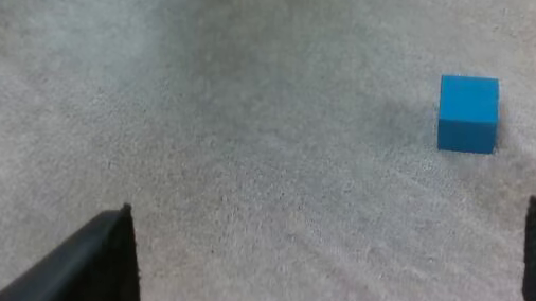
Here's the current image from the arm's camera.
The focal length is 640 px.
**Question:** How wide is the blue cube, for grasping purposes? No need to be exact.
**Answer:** Around 4 centimetres.

